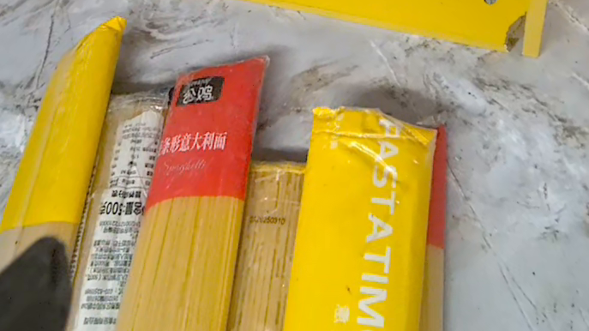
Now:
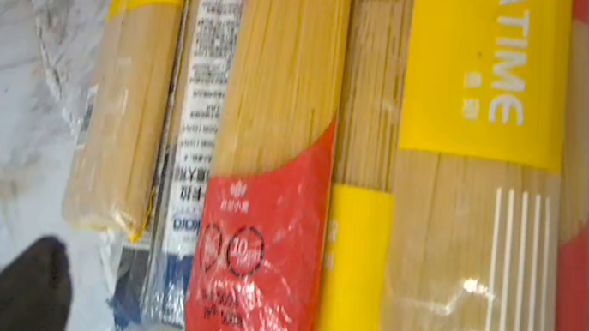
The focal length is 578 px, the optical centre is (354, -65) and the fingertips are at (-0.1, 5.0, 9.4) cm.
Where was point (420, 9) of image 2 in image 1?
[301, 237]
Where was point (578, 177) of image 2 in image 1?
out of view
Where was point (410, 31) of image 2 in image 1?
[292, 257]
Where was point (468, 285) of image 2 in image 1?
out of view
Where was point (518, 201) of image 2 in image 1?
out of view
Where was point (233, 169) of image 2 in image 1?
out of view
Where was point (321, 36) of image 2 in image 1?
[211, 263]
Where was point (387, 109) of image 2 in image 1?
out of view
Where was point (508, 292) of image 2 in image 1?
out of view
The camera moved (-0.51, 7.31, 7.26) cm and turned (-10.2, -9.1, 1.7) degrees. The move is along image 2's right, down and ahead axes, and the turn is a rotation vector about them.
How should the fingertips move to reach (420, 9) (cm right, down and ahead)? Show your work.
Same point in image 1: (301, 237)
Lens distortion: small, but non-square pixels can throw off triangulation
Estimated depth ≈ 31.6 cm
Right of the camera ≈ 3.6 cm
Down from the camera ≈ 3.7 cm
From the fingertips = (right, down, depth) − fingertips = (3.6, 3.7, 31.6) − (-0.1, 5.0, 9.4) = (3.7, -1.3, 22.2) cm
Would closing now pinch that exact spot? no
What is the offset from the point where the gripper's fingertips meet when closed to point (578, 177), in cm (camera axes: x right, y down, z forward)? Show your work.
Same point in image 1: out of view, so can't triangulate
Estimated depth ≈ 27.7 cm
Right of the camera ≈ 10.8 cm
Down from the camera ≈ 10.8 cm
From the fingertips = (right, down, depth) − fingertips = (10.8, 10.8, 27.7) − (-0.1, 5.0, 9.4) = (10.9, 5.8, 18.3) cm
Would closing now pinch that exact spot? no
